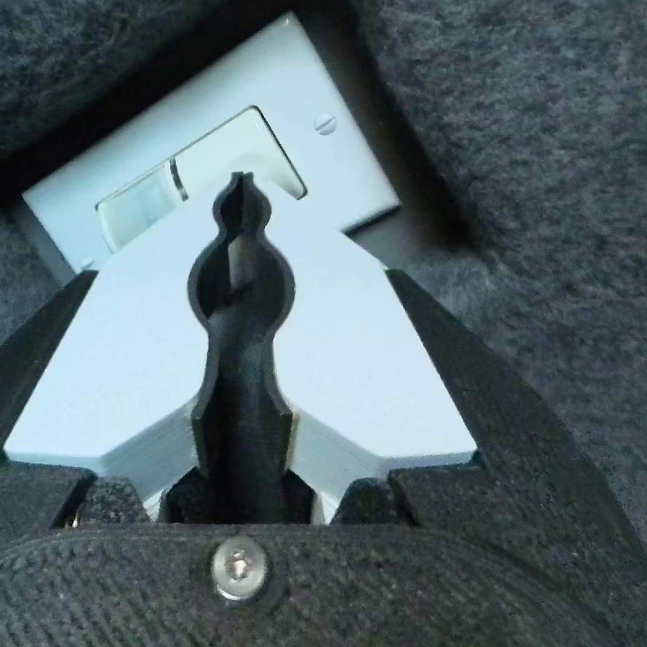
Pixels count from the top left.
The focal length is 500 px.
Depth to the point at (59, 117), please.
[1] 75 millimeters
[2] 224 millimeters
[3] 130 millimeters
3
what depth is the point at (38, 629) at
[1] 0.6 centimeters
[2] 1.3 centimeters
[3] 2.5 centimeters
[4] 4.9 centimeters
4
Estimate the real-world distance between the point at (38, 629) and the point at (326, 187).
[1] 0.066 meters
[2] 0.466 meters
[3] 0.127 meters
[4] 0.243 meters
3
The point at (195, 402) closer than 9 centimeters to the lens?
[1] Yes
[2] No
1
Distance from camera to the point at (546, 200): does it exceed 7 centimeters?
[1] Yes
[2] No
1
